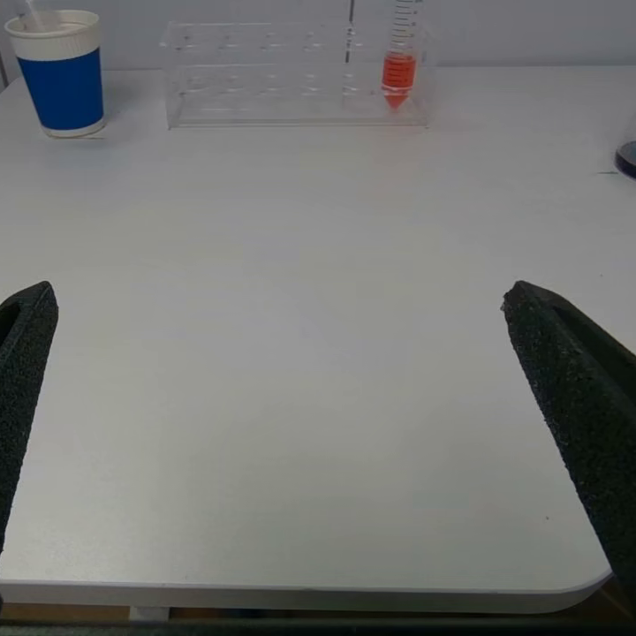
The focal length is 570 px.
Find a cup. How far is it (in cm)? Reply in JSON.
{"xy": [56, 36], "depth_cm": 46.2}
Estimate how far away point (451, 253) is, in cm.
36.3
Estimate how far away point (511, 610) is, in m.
0.214
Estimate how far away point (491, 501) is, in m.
0.231
